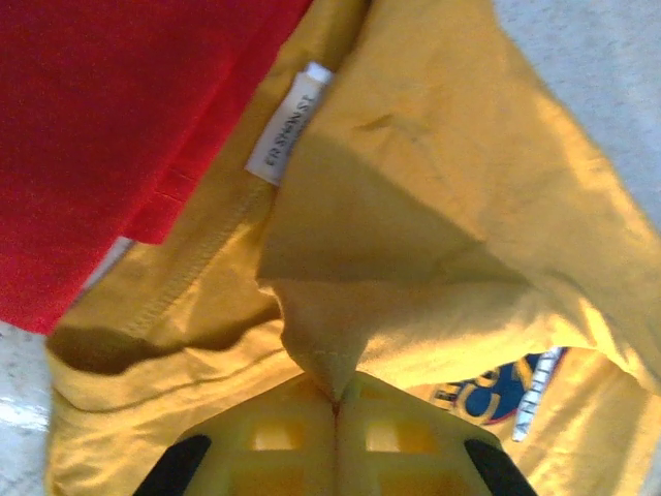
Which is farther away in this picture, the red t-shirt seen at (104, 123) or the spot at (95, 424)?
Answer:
The spot at (95, 424)
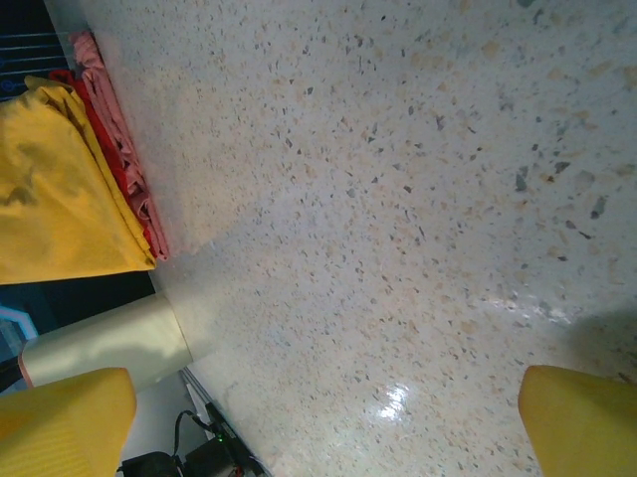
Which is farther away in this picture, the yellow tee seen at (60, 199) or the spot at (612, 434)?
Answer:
The yellow tee seen at (60, 199)
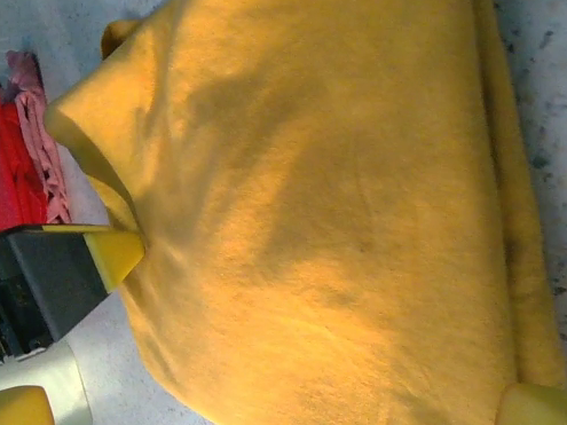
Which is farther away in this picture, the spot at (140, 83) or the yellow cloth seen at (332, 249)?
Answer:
The spot at (140, 83)
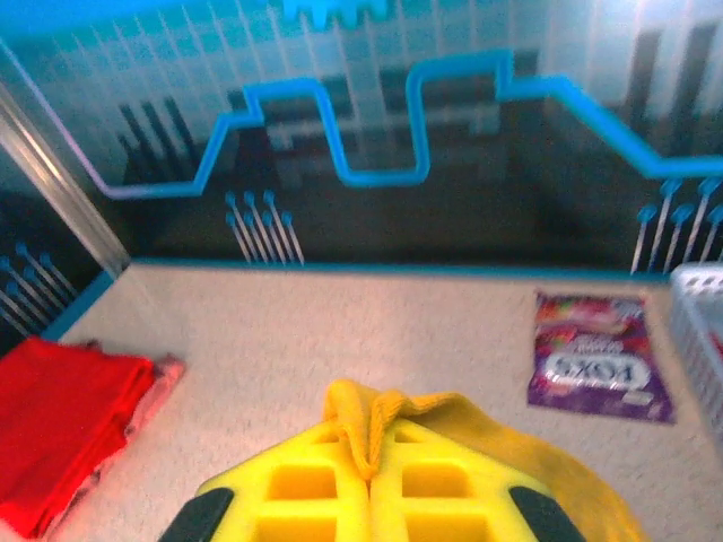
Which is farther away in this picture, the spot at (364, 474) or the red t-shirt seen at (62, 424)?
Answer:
The red t-shirt seen at (62, 424)
